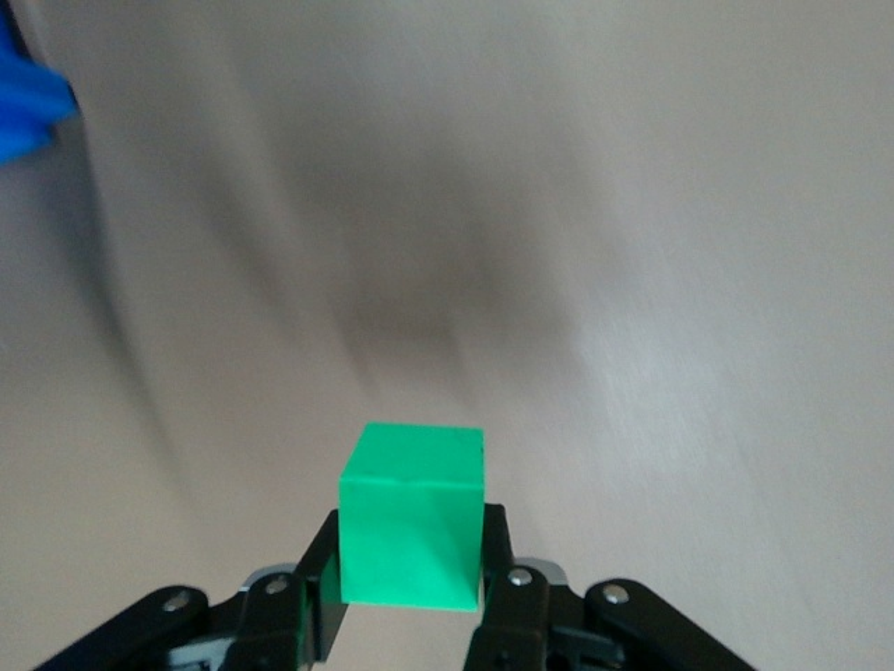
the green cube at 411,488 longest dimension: 0.05 m
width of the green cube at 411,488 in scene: 0.03 m
